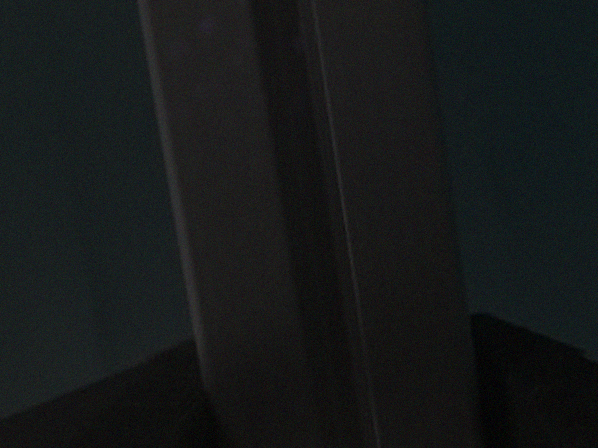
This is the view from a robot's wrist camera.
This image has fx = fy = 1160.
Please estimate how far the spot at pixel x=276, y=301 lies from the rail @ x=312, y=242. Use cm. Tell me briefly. Looks like 0.7 centimeters.
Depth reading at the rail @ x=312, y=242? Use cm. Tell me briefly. 11.3 centimeters.
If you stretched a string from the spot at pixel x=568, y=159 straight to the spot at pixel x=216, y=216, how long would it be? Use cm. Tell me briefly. It's about 44.0 centimeters.
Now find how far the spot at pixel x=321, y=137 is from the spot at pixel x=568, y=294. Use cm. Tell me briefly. 44.7 centimeters or so.
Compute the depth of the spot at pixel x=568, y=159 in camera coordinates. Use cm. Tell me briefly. Its depth is about 53.1 centimeters.
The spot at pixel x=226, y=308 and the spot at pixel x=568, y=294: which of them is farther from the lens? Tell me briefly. the spot at pixel x=568, y=294
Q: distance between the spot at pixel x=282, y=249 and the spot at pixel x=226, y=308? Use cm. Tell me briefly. roughly 0.8 centimeters
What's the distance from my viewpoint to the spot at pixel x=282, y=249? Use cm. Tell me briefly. Estimated at 11.2 centimeters.
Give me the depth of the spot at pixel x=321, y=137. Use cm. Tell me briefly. Approximately 11.3 centimeters.
